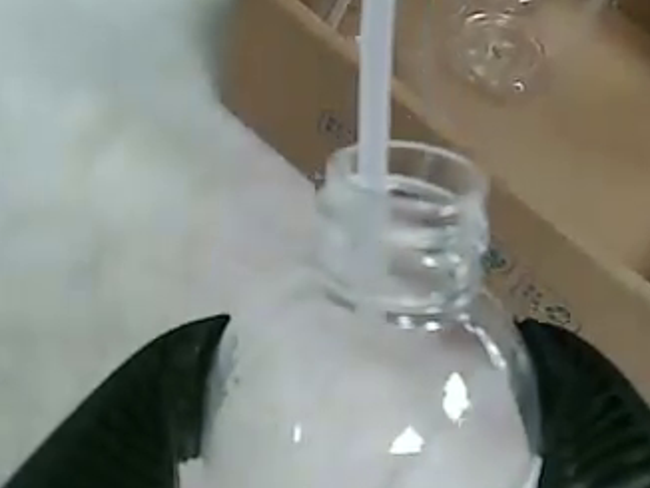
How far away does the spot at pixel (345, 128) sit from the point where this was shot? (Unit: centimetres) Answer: Roughly 23.3cm.
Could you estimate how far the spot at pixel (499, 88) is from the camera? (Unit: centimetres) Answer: Roughly 28.9cm.
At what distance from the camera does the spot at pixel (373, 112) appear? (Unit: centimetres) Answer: Roughly 21.6cm.
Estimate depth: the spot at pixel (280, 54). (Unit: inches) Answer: Roughly 9.2in.
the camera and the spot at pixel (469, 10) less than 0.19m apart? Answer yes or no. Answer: No.
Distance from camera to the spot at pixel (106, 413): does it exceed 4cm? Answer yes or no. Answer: Yes.
